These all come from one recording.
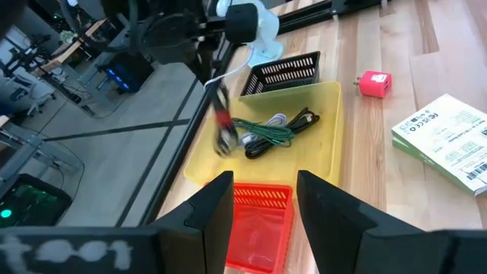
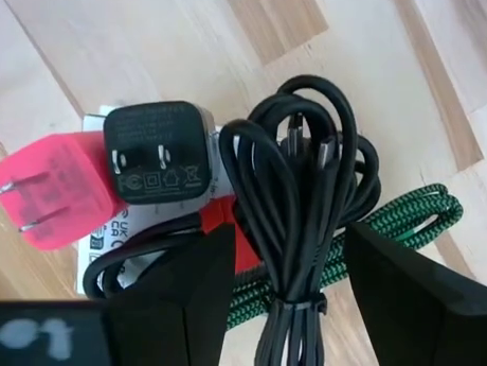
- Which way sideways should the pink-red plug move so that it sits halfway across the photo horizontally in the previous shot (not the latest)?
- Left.
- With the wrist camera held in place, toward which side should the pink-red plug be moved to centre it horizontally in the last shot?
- Right.
